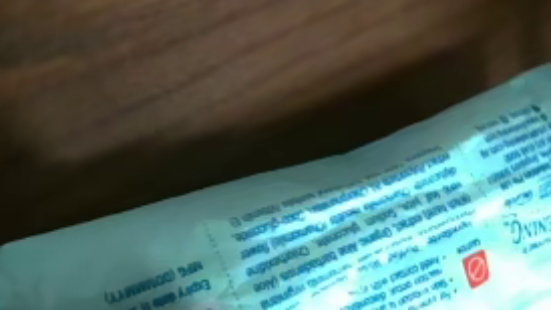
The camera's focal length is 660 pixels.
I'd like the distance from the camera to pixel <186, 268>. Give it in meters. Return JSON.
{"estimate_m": 0.084}
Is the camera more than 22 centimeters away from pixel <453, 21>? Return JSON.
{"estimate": false}
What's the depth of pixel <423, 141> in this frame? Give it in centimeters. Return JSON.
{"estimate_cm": 10.8}
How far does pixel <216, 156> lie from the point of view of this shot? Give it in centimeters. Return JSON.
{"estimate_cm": 11.0}
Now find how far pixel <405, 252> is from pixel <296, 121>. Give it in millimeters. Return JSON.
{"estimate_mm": 33}
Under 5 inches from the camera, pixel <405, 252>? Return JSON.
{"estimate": true}
